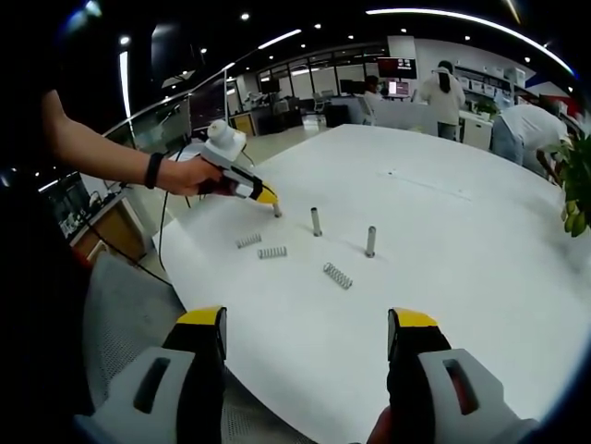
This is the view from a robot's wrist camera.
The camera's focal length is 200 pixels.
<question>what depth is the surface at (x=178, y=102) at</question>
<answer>414.0 cm</answer>
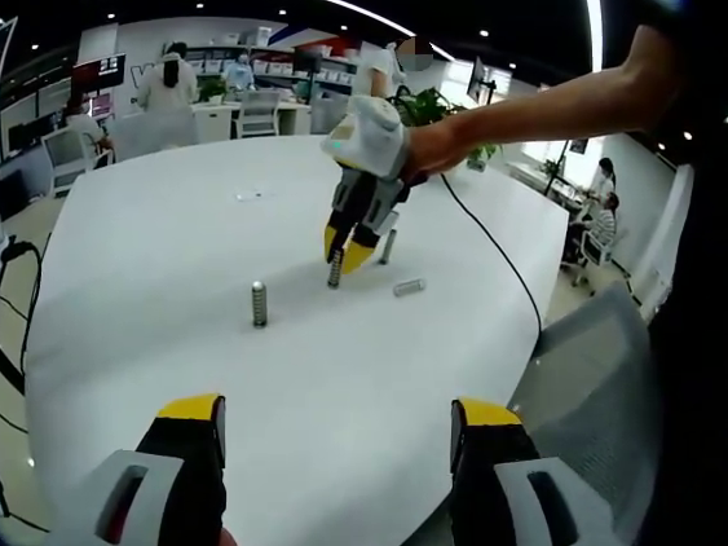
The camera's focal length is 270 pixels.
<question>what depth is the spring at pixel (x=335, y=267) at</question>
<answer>34.4 cm</answer>
